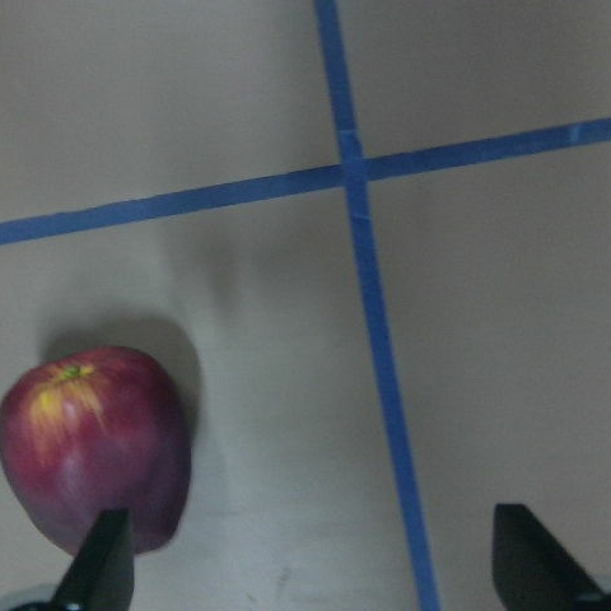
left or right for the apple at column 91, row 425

Left.

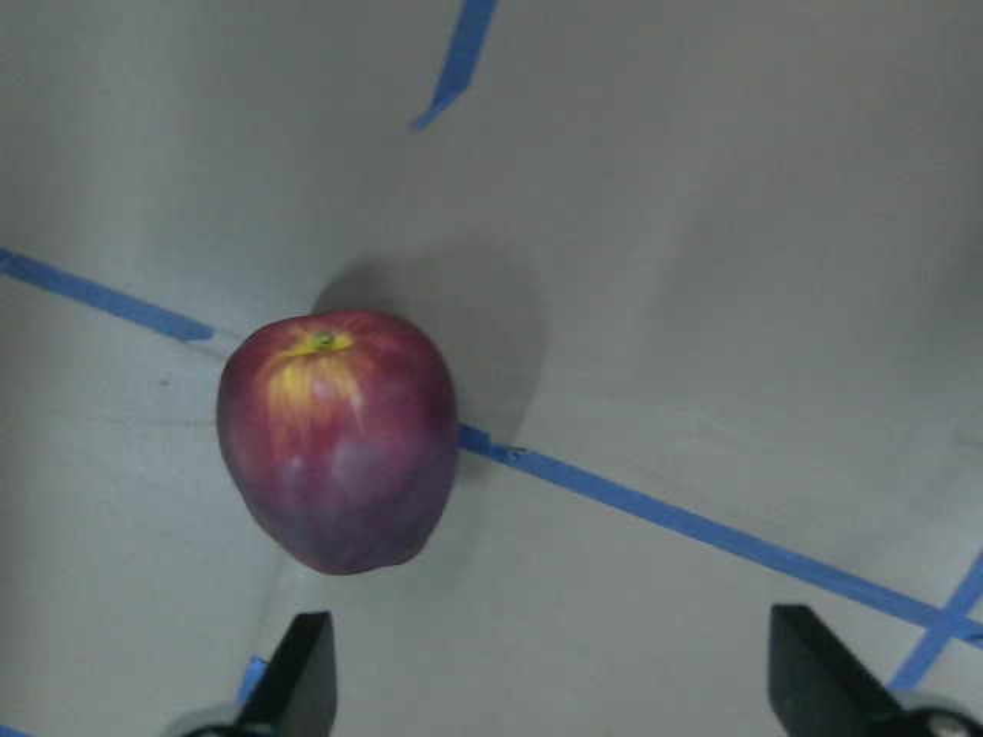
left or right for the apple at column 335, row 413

Left.

